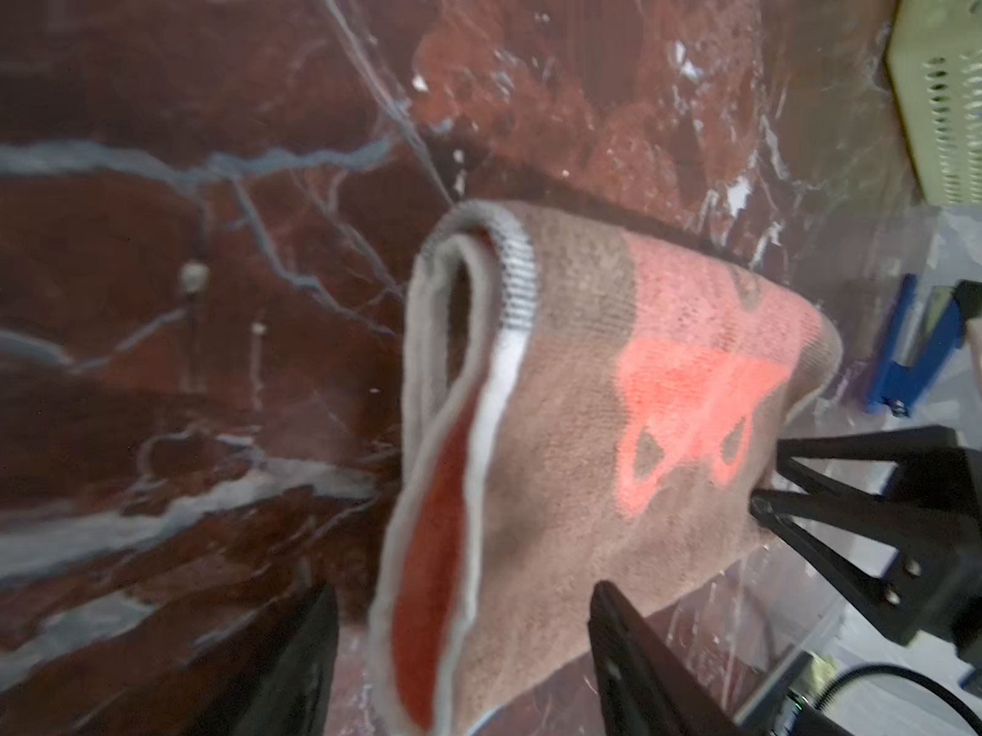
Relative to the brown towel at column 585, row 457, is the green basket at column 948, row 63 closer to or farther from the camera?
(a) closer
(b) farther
(b) farther

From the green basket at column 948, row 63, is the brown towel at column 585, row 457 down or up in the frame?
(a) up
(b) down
(b) down

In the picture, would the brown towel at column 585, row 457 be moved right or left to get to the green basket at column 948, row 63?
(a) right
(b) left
(a) right

